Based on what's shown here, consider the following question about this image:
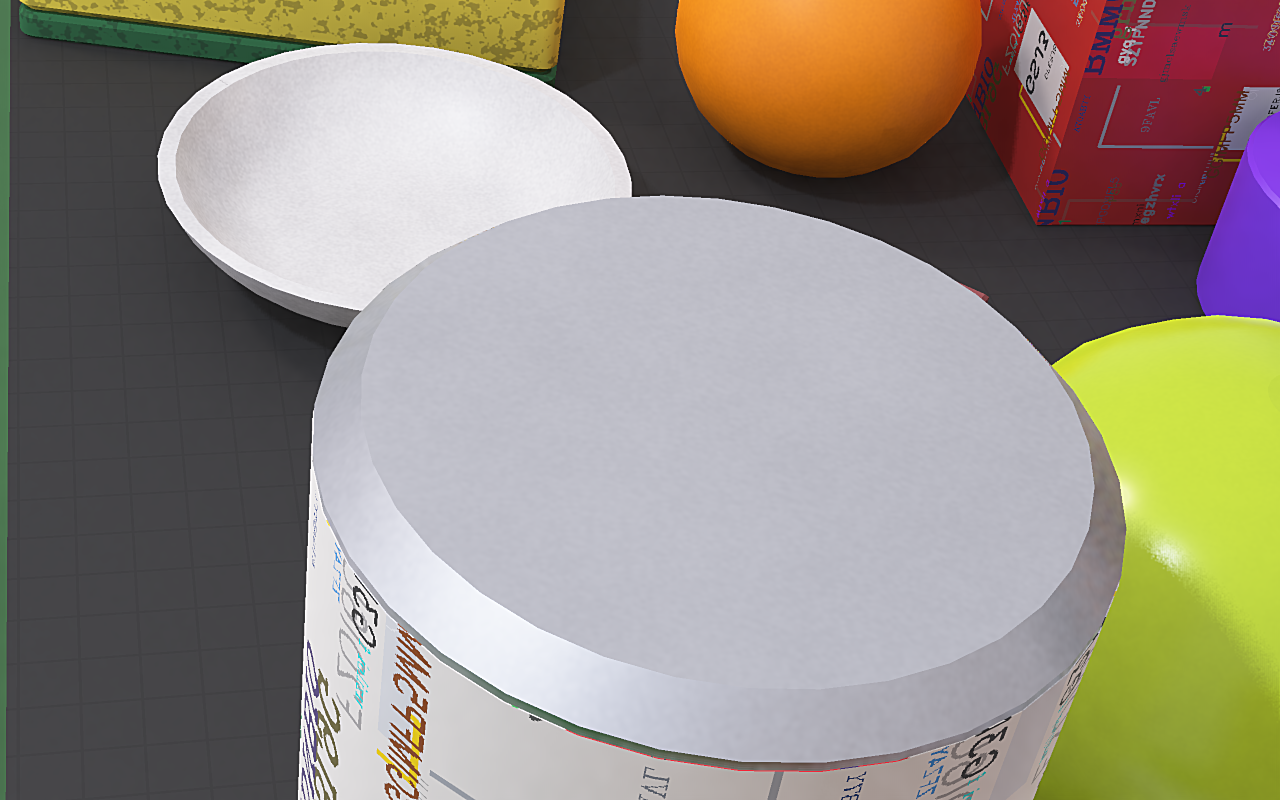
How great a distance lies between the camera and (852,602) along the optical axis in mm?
169

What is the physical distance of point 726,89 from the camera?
0.390 m

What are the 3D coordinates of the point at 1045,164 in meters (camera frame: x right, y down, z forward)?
(0.080, -0.046, 0.407)

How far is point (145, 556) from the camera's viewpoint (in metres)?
0.313

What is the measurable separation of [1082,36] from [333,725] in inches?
9.89

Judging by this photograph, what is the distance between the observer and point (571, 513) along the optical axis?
0.566 ft

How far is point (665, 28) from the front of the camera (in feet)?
1.486

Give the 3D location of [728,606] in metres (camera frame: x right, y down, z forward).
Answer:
(0.007, 0.017, 0.167)

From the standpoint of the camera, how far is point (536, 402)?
0.183 meters

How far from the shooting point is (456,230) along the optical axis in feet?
1.245

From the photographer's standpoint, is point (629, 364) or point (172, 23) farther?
point (172, 23)

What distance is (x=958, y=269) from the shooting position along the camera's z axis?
398 millimetres

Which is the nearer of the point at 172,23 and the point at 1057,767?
the point at 1057,767

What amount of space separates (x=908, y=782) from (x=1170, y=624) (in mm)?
88

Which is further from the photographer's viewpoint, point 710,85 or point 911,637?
point 710,85

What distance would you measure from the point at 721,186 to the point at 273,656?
0.495 feet

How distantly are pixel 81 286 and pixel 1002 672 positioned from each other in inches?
9.19
